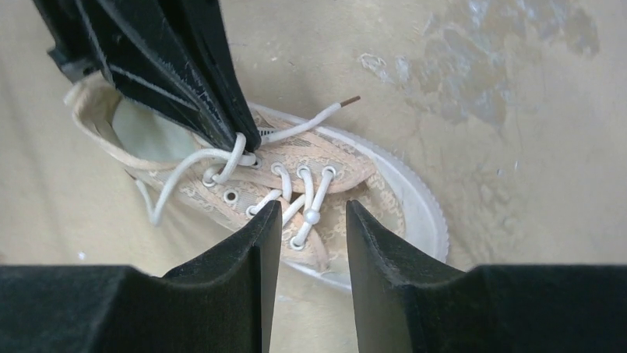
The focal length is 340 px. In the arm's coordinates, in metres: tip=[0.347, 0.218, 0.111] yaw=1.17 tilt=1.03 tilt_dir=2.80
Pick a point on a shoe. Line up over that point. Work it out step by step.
Shoe: pixel (315, 167)
Where the gripper would land: (321, 208)
Error right in the image ≈ -0.004 m
Error up in the image ≈ 0.024 m
Image right, in the arm's axes = (cos(yaw), sin(yaw)) = (cos(1.17), sin(1.17)) = (0.390, 0.921)
Image up, in the arm's axes = (-sin(yaw), cos(yaw)) = (-0.921, 0.390)
Move = error right * image right + error up * image up = -0.004 * (0.390, 0.921) + 0.024 * (-0.921, 0.390) = (-0.024, 0.006) m
New position = tip + move = (0.347, 0.218) + (-0.024, 0.006) = (0.323, 0.224) m
Length of the move = sqrt((-0.024)^2 + 0.006^2) = 0.025 m
Lined up already (within 0.02 m)? 0.025 >= 0.02, so no
